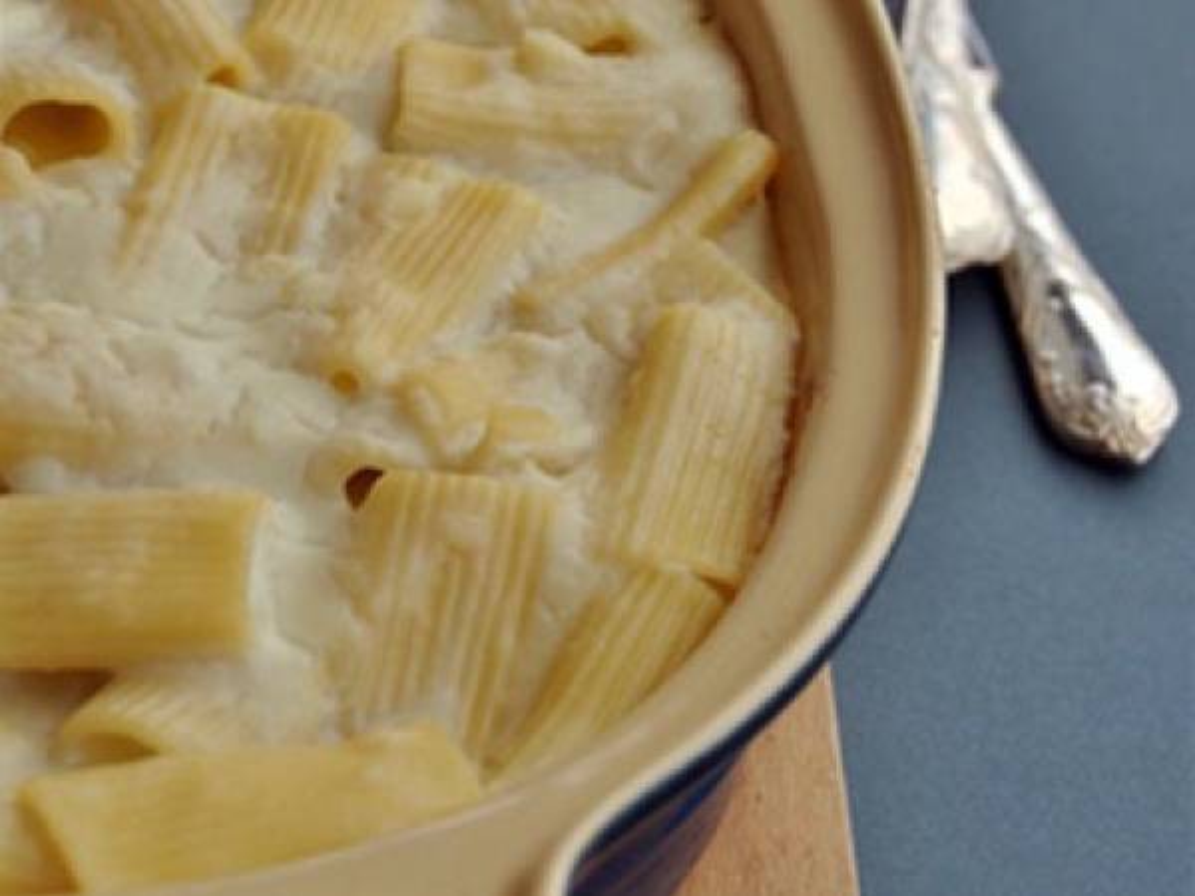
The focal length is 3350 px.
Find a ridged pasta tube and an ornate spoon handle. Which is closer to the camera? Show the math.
Ridged pasta tube: at (447, 596), depth ≈ 37.8 cm
Ornate spoon handle: at (1076, 327), depth ≈ 57.8 cm
Depths: 37.8 < 57.8
Closer: ridged pasta tube
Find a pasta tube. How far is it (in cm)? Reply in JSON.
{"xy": [243, 807], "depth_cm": 35.2}
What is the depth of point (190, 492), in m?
0.379
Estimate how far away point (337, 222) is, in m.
0.418
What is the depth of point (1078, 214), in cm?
61.9
